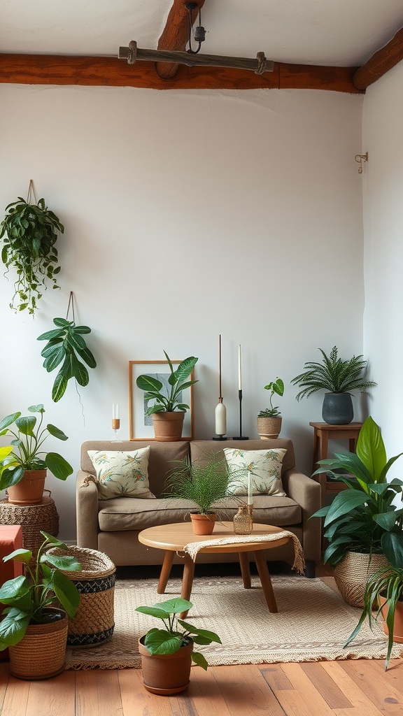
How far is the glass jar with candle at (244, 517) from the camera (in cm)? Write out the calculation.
Endpoints: (243, 503), (243, 535)
Physical span ≈ 16.6 cm
Span in pixels = 535 - 503 = 32 px
Focal length ≈ 710 px
Distance from the camera = focal length · physical span / span in pixels = 710 · 16.6 / 32 = 368.3 cm
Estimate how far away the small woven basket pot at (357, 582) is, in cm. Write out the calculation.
Endpoints: (382, 554), (352, 606)
Physical span ≈ 31.8 cm
Span in pixels = √((382 - 352)² + (606 - 554)²) = 60 px
Distance from the camera = focal length · physical span / span in pixels = 710 · 31.8 / 60 = 376.3 cm
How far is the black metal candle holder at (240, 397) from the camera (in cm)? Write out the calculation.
Endpoints: (240, 389), (240, 440)
Physical span ≈ 37.2 cm
Span in pixels = 440 - 389 = 51 px
Distance from the camera = focal length · physical span / span in pixels = 710 · 37.2 / 51 = 517.9 cm
